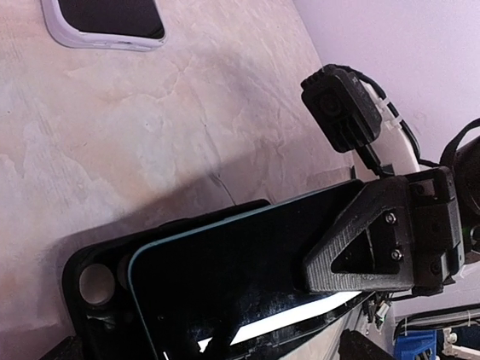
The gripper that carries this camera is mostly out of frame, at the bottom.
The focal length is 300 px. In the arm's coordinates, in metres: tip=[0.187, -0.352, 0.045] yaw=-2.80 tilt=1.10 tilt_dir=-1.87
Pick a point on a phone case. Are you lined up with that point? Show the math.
Phone case: pixel (64, 33)
Spot straight below the gripper: (177, 350)
Error right in the picture ≈ -0.064 m
Error up in the picture ≈ 0.126 m
Picture right, in the arm's axes = (cos(yaw), sin(yaw)) = (cos(-2.80), sin(-2.80)) = (-0.942, -0.335)
Picture up, in the arm's axes = (-sin(yaw), cos(yaw)) = (0.335, -0.942)
Move = error right · picture right + error up · picture up = -0.064 · (-0.942, -0.335) + 0.126 · (0.335, -0.942) = (0.102, -0.097) m
Goal = tip + move = (0.187, -0.352) + (0.102, -0.097) = (0.289, -0.449) m
Distance to move = √(0.102² + (-0.097)²) = 0.141 m
Lined up (within 0.02 m)? 0.141 ≥ 0.02, so no
